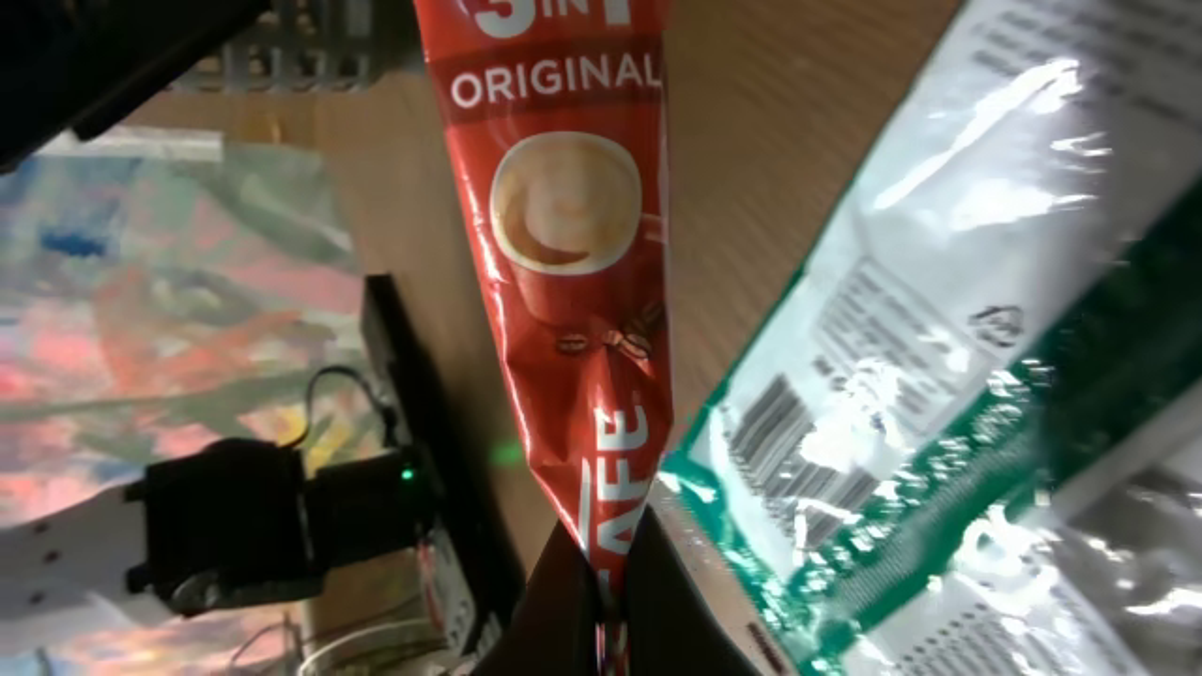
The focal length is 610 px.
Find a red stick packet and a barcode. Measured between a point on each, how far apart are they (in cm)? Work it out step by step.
Red stick packet: pixel (594, 385), depth: about 7.1 cm
Barcode: pixel (802, 489), depth: about 15.1 cm
Gap across the image: about 6.1 cm
Depth gap = 15.1 - 7.1 = 8.0 cm
Distance = sqrt(gap across the image^2 + depth gap^2) = sqrt(6.1^2 + 8.0^2) = 10.1 cm
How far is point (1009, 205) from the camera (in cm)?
10.8
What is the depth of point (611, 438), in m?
0.072
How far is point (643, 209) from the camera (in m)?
0.065
